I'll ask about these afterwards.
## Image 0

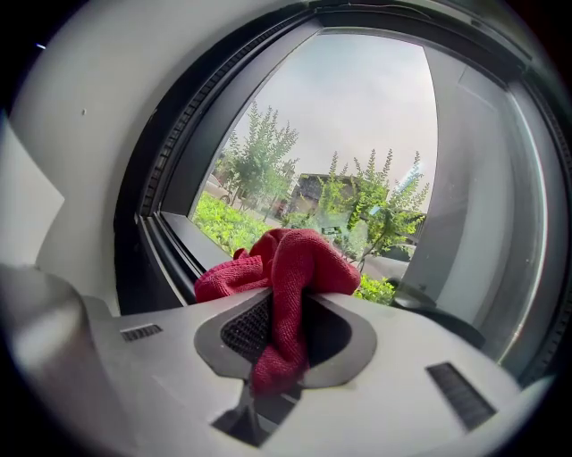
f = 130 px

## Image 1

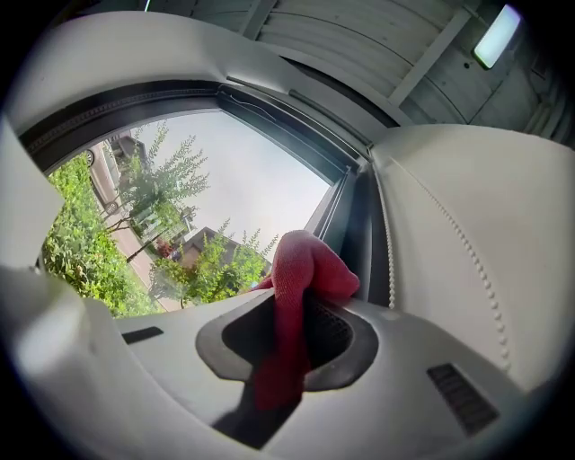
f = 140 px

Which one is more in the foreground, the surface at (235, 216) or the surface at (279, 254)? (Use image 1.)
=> I'd say the surface at (279, 254).
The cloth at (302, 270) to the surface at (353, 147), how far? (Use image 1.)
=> The distance is about 48.5 cm.
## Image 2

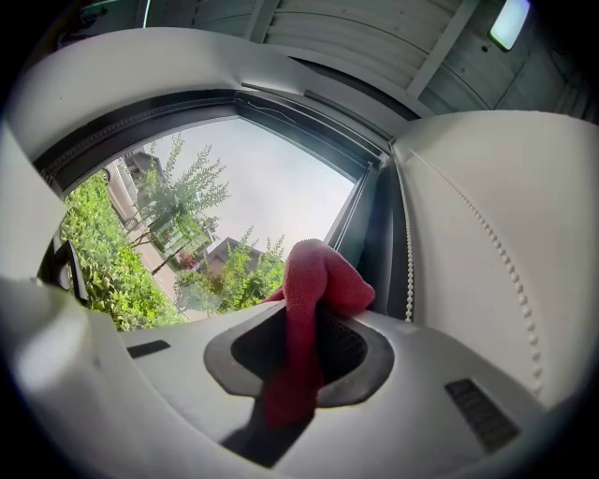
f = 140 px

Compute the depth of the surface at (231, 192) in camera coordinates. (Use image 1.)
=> Roughly 260.7 cm from the viewpoint.
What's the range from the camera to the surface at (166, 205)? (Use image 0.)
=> Roughly 17.9 cm from the viewpoint.
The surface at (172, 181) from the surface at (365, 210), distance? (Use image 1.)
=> Close to 360.0 cm.
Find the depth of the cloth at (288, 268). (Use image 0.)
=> 9.2 cm or so.
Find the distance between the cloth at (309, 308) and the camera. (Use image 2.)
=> Maybe 8.9 cm.
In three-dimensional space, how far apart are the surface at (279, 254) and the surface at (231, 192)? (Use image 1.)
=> Best guess: 286.8 cm.
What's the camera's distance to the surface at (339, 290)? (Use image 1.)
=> I'd estimate 9.9 cm.
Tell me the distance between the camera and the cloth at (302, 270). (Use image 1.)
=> Somewhere near 9.4 cm.
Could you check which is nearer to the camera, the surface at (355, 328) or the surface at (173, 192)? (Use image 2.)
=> The surface at (355, 328), by the look of it.
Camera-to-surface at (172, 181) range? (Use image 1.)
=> I'd estimate 237.3 cm.
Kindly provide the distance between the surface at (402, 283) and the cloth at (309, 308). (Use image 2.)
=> I'd say 9.1 cm.
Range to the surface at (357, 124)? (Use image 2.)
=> Roughly 74.9 cm.
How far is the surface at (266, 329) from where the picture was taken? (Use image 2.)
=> It's roughly 7.1 cm from the lens.
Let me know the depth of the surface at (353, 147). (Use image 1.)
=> It's roughly 40.8 cm from the lens.
